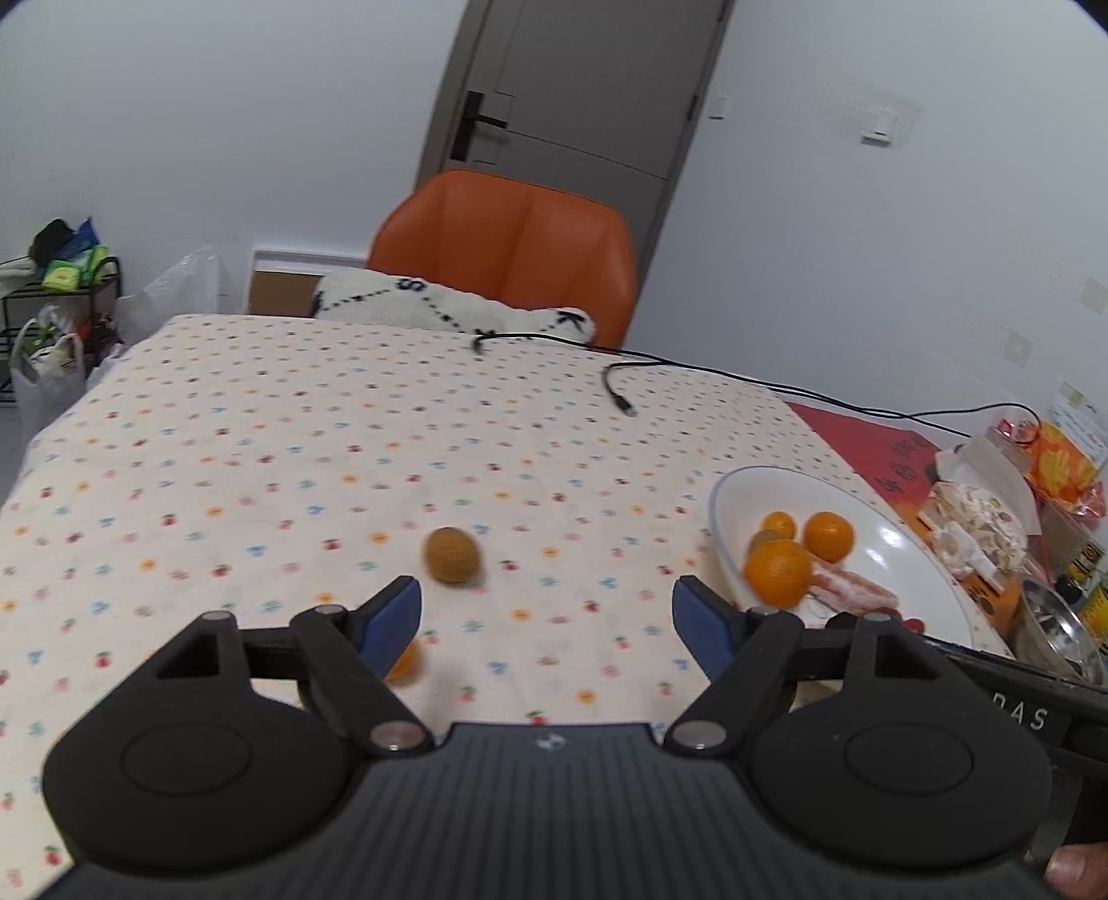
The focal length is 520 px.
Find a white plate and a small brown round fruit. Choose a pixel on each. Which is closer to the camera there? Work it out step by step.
White plate: at (908, 547), depth ≈ 31.8 cm
Small brown round fruit: at (452, 554), depth ≈ 22.7 cm
Comparison: 22.7 < 31.8
Closer to the camera: small brown round fruit
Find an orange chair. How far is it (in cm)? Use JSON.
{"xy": [513, 243], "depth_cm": 89.4}
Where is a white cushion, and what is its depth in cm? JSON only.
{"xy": [444, 309], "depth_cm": 80.6}
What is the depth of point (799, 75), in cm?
105.0
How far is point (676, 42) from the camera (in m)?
1.317
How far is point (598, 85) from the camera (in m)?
1.369
